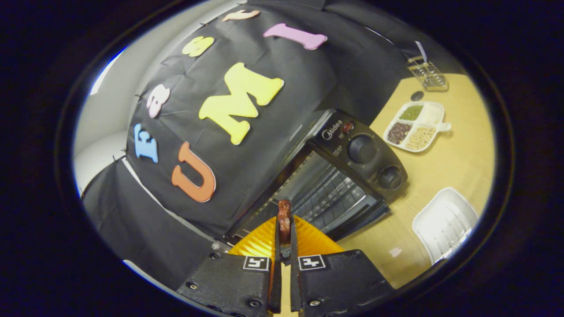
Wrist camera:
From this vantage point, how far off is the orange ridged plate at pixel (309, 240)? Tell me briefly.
Looks like 91 mm.
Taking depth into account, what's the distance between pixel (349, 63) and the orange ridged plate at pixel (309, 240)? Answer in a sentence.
It's about 716 mm.
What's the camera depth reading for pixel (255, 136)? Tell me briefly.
Somewhere near 556 mm.
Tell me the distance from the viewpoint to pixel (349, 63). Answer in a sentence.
I'd estimate 432 mm.
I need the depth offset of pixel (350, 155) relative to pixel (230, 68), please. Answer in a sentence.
Depth difference is -342 mm.
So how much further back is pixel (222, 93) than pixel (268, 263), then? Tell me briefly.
Around 470 mm, I think.
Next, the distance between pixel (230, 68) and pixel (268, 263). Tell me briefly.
Best guess: 759 mm.
